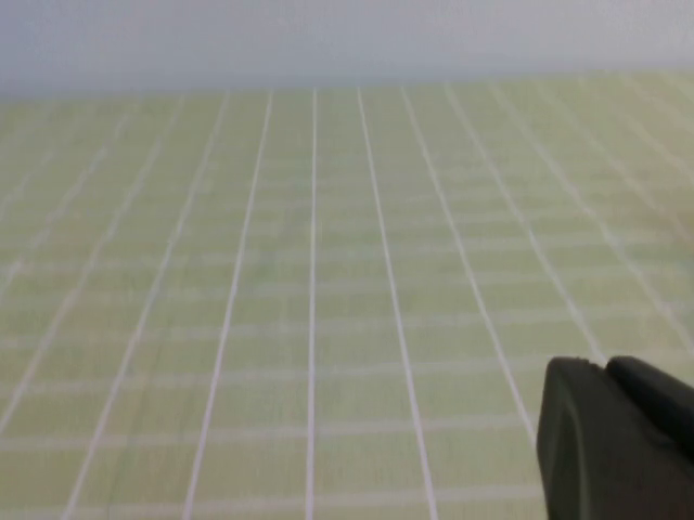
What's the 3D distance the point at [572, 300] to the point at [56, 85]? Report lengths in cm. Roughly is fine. Around 64 cm.
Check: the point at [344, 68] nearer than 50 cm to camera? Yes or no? No.
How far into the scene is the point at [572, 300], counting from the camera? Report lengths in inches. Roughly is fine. Around 16 in.
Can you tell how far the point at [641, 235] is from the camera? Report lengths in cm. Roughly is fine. Around 46 cm.
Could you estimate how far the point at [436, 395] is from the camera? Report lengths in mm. Around 342 mm.
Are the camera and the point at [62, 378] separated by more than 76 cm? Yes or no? No.
